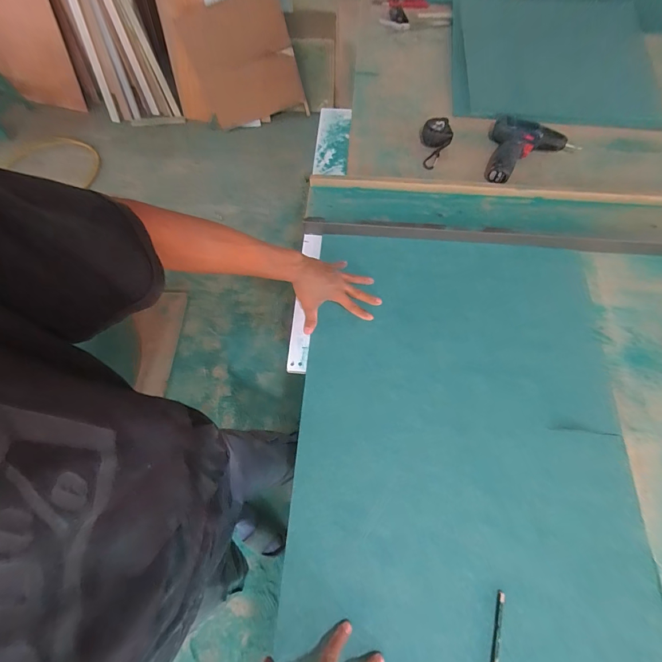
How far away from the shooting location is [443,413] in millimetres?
573

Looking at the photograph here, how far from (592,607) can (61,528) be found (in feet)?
2.16

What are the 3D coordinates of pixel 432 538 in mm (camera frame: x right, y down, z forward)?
(156, 318, 508)

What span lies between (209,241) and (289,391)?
104.6 centimetres

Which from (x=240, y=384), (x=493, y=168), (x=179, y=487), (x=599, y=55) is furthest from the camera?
(x=240, y=384)

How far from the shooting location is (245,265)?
19.37 inches

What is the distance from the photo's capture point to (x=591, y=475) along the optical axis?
0.53 metres

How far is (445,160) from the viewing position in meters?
0.80

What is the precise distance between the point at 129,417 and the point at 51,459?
2.91 inches

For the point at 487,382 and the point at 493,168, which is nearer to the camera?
the point at 487,382

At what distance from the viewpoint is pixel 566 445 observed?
547mm

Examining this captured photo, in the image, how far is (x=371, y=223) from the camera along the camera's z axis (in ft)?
2.30

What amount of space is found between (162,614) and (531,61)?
128.8cm

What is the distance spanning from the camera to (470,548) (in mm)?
500

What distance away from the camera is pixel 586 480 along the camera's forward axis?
1.737ft

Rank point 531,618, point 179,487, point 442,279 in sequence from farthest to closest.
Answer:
point 442,279, point 531,618, point 179,487

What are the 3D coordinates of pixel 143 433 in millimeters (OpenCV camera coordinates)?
(-175, 95, 309)

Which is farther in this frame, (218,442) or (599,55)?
(599,55)

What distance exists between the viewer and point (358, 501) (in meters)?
0.53

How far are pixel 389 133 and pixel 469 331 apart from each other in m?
0.55

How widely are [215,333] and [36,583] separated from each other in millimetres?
1349

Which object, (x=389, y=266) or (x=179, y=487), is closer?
(x=179, y=487)

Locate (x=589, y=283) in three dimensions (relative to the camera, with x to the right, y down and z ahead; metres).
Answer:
(0.520, -0.095, 0.666)
